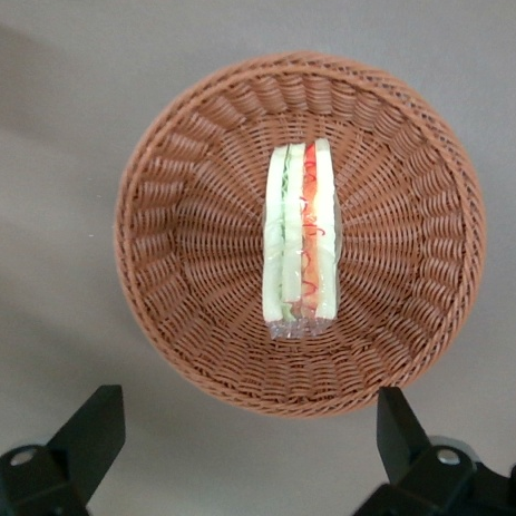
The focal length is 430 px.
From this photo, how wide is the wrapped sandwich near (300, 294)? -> 5.3 centimetres
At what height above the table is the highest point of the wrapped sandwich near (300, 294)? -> 13.3 centimetres
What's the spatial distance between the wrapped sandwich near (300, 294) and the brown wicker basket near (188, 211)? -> 15.8 centimetres
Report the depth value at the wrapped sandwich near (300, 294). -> 27.6 centimetres
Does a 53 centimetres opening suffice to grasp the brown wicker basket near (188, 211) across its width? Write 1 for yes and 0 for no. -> 1
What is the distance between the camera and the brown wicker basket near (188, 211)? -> 38.5 centimetres
